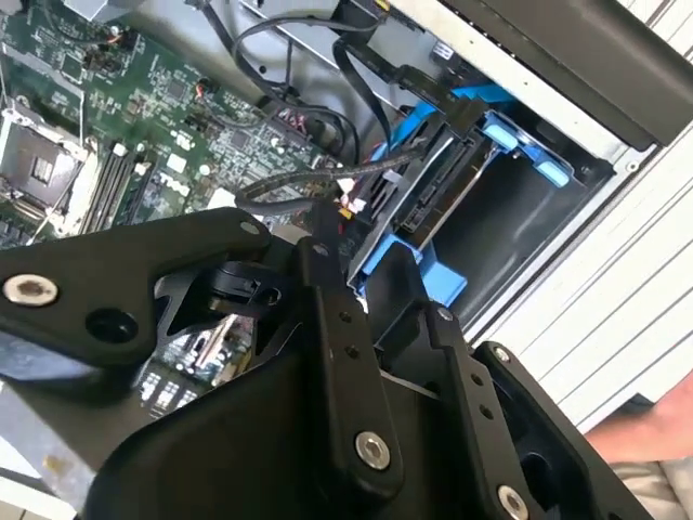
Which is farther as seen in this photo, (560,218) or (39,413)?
(560,218)

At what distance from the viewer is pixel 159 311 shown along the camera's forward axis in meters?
0.099

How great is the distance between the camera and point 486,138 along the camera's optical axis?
202 mm

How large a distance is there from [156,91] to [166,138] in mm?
35

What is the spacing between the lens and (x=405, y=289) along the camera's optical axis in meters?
0.138

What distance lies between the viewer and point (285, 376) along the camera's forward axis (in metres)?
0.083

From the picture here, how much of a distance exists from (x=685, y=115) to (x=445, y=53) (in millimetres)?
103

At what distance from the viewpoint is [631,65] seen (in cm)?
16.8

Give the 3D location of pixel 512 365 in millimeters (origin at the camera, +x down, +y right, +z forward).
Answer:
(30, 46, 118)

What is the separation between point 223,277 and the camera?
10.7 cm

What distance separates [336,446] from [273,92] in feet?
0.982

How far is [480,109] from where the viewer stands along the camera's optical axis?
14.2 centimetres

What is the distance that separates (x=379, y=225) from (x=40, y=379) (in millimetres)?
190

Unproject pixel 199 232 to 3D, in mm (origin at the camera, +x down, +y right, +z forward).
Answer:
(-6, -34, 101)

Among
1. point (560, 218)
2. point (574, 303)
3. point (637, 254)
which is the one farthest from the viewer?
point (574, 303)

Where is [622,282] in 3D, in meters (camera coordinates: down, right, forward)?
(0.022, 0.251, 0.385)

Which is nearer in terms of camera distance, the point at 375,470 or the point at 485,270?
the point at 375,470

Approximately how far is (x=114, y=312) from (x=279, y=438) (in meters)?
0.035

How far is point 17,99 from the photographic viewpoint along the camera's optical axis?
1.102ft

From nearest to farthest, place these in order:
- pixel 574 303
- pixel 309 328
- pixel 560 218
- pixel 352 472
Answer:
pixel 352 472, pixel 309 328, pixel 560 218, pixel 574 303

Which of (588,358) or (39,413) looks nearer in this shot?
(39,413)

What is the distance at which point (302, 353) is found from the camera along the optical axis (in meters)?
0.089

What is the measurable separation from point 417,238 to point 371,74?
3.84 inches
